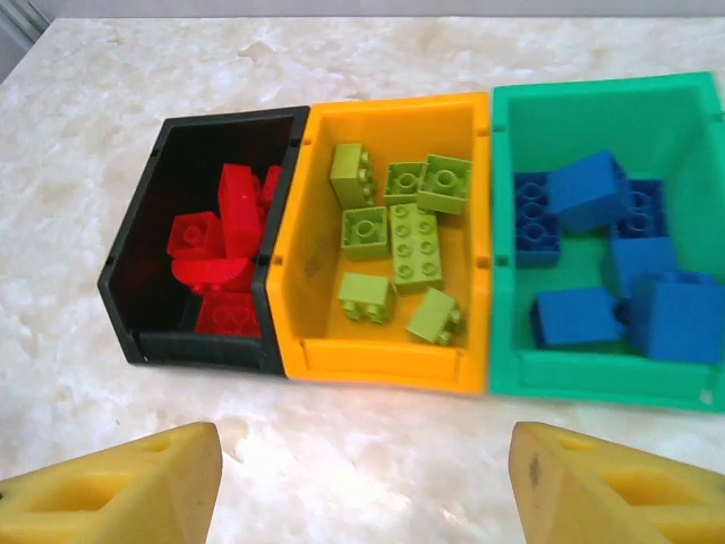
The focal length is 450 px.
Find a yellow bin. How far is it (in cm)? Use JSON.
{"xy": [323, 346], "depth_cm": 26.4}
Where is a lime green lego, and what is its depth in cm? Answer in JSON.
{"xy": [414, 226], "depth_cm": 31.5}
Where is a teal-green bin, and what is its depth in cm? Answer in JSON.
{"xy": [660, 124], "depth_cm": 26.1}
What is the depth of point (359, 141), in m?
0.320
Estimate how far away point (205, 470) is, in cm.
8.6
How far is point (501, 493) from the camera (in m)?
0.251
